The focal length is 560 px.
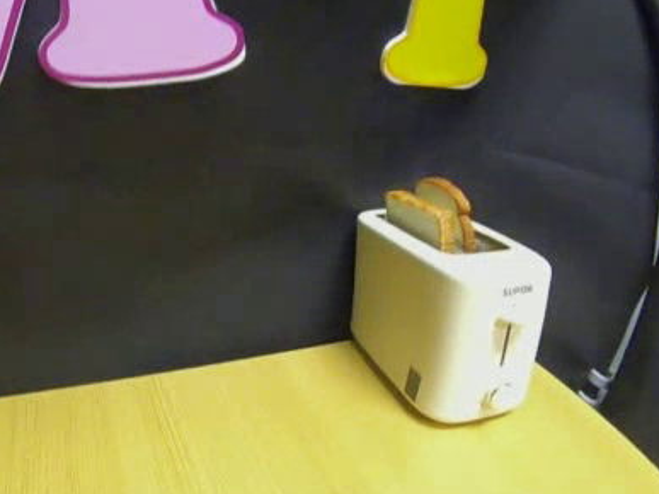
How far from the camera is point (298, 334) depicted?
2.006ft

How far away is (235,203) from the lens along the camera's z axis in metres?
0.486

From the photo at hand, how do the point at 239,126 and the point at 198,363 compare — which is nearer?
the point at 239,126

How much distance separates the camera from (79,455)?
39.9cm

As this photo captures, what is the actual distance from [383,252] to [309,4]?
27.1 centimetres

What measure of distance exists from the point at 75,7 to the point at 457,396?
457 mm

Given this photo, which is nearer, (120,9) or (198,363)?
(120,9)

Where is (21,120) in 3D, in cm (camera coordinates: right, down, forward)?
(-20.4, -11.0, 33.8)

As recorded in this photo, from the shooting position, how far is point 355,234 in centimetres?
59.4

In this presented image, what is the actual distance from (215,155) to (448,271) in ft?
0.727

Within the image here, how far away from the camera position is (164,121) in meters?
0.408

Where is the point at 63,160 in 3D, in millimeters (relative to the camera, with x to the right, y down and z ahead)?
(-190, -78, 374)

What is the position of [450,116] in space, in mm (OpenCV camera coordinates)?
(150, -161, 595)

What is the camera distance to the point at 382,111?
53.6 centimetres

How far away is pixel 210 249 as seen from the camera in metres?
0.494

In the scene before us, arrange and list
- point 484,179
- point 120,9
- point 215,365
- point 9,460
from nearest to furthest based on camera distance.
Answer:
1. point 120,9
2. point 9,460
3. point 215,365
4. point 484,179

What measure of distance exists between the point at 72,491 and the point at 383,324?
0.360 metres

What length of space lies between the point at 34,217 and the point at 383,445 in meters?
0.370

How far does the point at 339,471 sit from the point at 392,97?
1.257 ft

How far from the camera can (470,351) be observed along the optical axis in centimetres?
47.1

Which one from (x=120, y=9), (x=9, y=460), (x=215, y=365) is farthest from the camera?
(x=215, y=365)

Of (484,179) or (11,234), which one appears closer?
(11,234)

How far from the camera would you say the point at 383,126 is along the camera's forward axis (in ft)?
1.790
